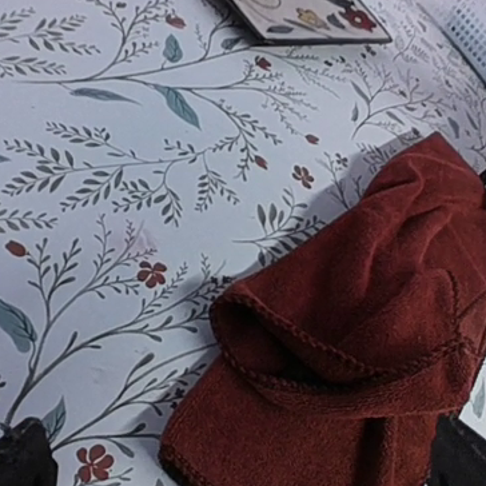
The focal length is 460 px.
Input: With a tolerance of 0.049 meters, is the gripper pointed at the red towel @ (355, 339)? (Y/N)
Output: N
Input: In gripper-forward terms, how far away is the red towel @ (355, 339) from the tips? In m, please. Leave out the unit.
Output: 0.093
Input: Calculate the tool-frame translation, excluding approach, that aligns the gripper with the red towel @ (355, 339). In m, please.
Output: right by 0.052 and down by 0.047
